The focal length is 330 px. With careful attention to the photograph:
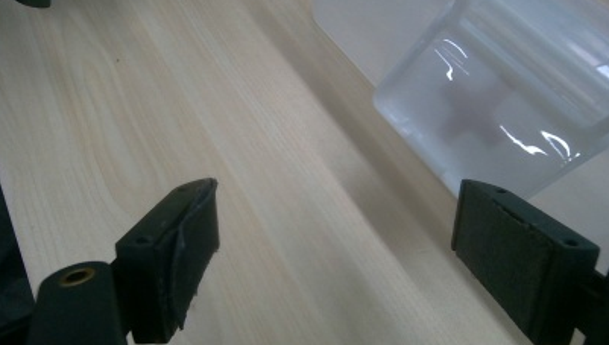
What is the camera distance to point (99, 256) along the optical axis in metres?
0.165

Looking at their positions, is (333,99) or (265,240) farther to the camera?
(333,99)

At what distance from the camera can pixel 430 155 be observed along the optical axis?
5.08 inches

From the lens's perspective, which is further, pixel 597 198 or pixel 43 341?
pixel 597 198

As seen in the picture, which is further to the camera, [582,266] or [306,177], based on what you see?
[306,177]

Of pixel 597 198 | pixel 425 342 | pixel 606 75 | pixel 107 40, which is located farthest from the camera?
pixel 107 40

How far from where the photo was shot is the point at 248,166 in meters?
0.185

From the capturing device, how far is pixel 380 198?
0.178 meters

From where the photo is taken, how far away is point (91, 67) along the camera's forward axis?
0.696ft

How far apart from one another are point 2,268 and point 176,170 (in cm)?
13.8

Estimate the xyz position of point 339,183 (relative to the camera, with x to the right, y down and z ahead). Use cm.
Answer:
(1.9, 0.6, 18.1)

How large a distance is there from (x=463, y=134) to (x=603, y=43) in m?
0.046

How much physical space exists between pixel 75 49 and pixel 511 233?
26.3 centimetres

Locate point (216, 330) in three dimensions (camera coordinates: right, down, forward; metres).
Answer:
(-0.041, 0.073, 0.152)

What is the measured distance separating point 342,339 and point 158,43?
21.2cm

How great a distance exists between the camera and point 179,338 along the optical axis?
0.150m

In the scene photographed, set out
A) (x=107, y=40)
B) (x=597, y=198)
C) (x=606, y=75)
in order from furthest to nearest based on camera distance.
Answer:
(x=107, y=40) > (x=597, y=198) > (x=606, y=75)

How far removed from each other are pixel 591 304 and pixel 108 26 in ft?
0.920

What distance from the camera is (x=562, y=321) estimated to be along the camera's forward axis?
67 mm

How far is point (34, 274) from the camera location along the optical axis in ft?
0.529

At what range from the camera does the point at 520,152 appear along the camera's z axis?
0.113m

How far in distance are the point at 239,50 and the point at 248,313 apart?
0.161 m

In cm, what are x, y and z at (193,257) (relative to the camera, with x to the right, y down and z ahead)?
(-2.6, 2.0, 7.9)
